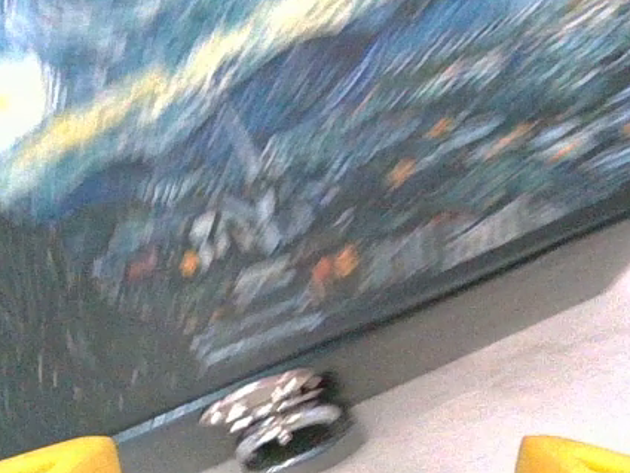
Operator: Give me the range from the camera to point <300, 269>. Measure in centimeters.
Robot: The depth is 11.5 cm.
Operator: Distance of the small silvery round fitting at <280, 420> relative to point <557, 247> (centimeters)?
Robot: Close to 6.9 cm.
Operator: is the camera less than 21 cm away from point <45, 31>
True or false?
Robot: true
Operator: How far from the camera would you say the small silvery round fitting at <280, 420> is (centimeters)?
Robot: Roughly 13.0 cm.
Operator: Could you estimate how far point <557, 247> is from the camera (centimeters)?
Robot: Maybe 11.3 cm.
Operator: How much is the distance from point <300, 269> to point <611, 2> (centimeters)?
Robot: The distance is about 9.5 cm.
